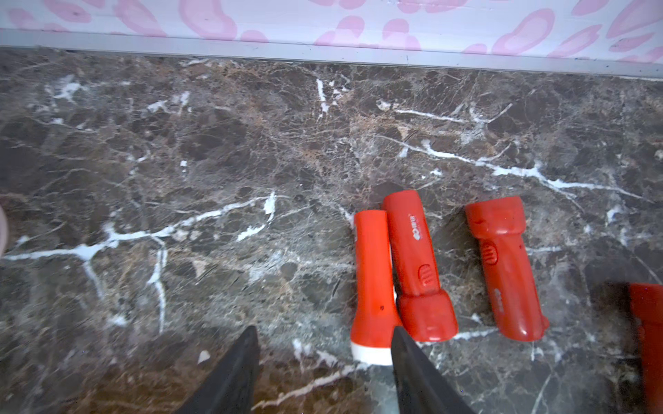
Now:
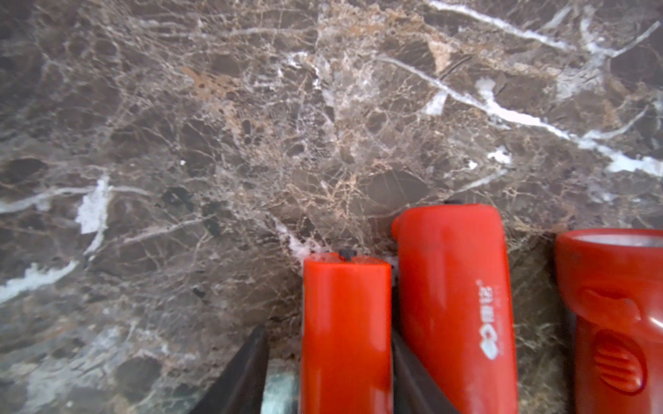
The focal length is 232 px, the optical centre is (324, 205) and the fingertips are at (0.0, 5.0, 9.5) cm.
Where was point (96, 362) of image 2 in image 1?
[273, 264]
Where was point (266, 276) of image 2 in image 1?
[336, 228]
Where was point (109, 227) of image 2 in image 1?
[275, 211]
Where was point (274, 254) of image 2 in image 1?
[339, 219]
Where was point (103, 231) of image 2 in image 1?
[273, 212]
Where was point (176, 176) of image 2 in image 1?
[299, 190]
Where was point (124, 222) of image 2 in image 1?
[281, 209]
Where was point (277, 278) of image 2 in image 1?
[341, 229]
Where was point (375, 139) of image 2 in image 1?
[378, 169]
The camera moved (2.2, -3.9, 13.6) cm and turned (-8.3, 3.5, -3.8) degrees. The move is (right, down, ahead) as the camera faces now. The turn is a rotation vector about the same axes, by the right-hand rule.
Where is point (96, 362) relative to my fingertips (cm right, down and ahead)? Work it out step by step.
In image 1: (273, 264)
Lens distortion: small
With the camera's turn undone = (273, 264) rotated by (8.3, -3.5, 3.8) degrees = (257, 226)
Disparity in x = 257 - 96 = 161 px
Pixels from centre = 257 - 324 = -67 px
Depth = (focal length * move right - pixels from centre * move ahead) / disparity = (232 * 2.2 - (-67) * 13.6) / 161 = (510.4 - (-911.2)) / 161 = 1421.6 / 161 = 8.8 cm
Right of the camera: about -8.7 cm
Down from the camera: about 5.6 cm
Offset = (right, down, depth) - fingertips = (-8.7, 5.6, 8.8) - (0.0, 5.0, 9.5) = (-8.7, 0.6, -0.7) cm
If I closed now, would that point be between the fingertips? no
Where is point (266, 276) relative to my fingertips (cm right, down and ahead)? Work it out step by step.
In image 1: (336, 228)
Lens distortion: small
With the camera's turn undone = (336, 228) rotated by (8.3, -3.5, 3.8) degrees = (321, 195)
Disparity in y = 195 - 276 = -81 px
Pixels from centre = 195 - 205 = -10 px
Depth = (focal length * move down - pixels from centre * move ahead) / disparity = (232 * (-3.9) - (-10) * 13.6) / (-81) = (-904.8 - (-136)) / (-81) = -768.8 / (-81) = 9.5 cm
Right of the camera: about -2.4 cm
Down from the camera: about 2.7 cm
Offset = (right, down, depth) - fingertips = (-2.4, 2.7, 9.5) - (0.0, 5.0, 9.5) = (-2.4, -2.3, 0.0) cm
If I closed now, would that point be between the fingertips? no
